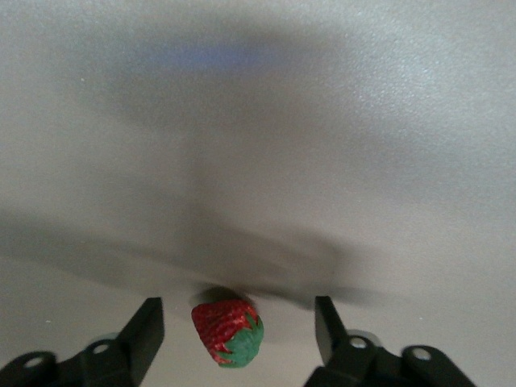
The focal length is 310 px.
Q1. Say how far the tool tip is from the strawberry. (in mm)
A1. 16 millimeters.

